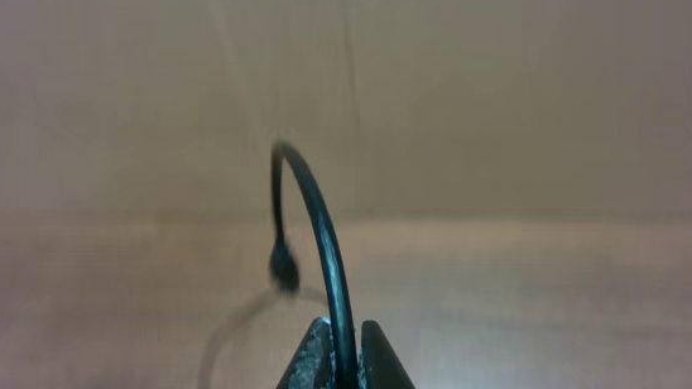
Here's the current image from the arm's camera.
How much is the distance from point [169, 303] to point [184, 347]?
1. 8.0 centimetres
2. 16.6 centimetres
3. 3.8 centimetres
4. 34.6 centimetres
1.

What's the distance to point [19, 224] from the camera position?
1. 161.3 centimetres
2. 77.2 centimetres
2.

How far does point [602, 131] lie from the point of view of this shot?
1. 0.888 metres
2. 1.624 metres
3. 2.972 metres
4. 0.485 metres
4.

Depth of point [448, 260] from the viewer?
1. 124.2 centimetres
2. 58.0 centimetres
2.

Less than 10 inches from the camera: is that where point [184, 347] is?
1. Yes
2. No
2.

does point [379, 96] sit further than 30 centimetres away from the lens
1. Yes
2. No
1.

